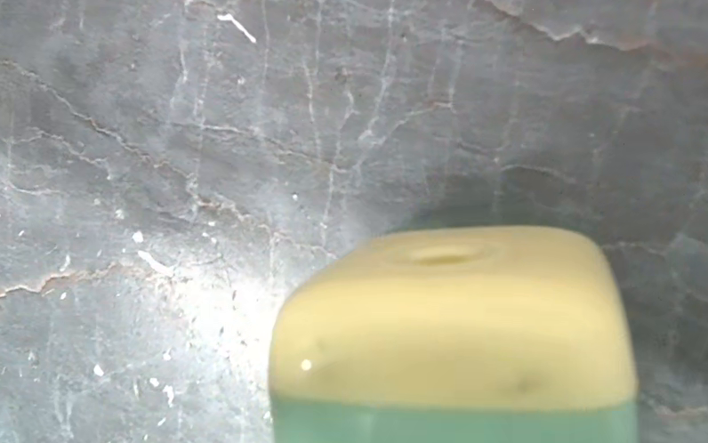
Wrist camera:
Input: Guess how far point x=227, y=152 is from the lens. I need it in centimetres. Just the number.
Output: 17.8
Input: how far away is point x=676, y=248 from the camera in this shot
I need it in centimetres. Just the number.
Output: 14.4
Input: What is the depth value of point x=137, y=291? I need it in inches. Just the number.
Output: 7.7
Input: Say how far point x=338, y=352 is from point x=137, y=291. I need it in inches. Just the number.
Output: 5.0
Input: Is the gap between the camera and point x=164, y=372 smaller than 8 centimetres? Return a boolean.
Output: false
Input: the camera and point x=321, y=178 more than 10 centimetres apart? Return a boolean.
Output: true
